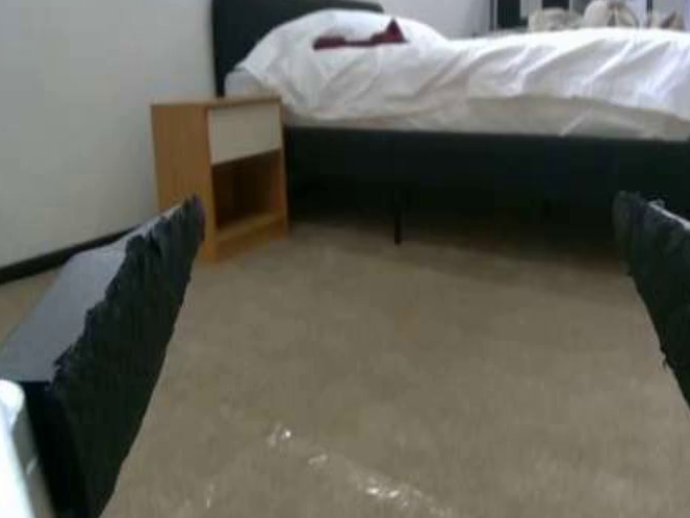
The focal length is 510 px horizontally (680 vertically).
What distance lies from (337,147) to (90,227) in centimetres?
99.6

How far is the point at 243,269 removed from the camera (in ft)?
5.934

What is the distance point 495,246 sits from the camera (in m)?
1.845

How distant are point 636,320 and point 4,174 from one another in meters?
2.010

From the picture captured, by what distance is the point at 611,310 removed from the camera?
51.94 inches

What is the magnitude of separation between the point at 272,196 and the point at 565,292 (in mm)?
1185

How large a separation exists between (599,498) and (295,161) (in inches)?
64.81

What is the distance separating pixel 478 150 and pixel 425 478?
1.049 meters

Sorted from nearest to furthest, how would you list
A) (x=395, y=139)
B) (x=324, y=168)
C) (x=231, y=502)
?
1. (x=231, y=502)
2. (x=395, y=139)
3. (x=324, y=168)

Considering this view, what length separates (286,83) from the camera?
212.2 cm

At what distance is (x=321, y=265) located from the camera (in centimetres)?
180.1

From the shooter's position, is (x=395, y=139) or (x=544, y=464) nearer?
(x=544, y=464)

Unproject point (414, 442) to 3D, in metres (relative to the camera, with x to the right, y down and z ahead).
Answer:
(0.128, 0.248, 0.929)

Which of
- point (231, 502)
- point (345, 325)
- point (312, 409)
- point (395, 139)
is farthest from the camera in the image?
point (395, 139)

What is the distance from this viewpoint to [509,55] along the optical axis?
1578mm

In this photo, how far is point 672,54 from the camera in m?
1.308

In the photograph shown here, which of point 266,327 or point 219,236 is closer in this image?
point 266,327

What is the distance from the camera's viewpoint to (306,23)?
90.97 inches

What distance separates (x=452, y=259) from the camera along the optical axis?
1.746 metres

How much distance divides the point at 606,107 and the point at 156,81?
1.772 metres

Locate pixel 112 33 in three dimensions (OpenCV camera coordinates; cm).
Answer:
(-92.6, -67.7, 203.0)

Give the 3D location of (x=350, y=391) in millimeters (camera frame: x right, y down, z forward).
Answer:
(13, 210, 1093)

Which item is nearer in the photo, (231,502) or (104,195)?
(231,502)
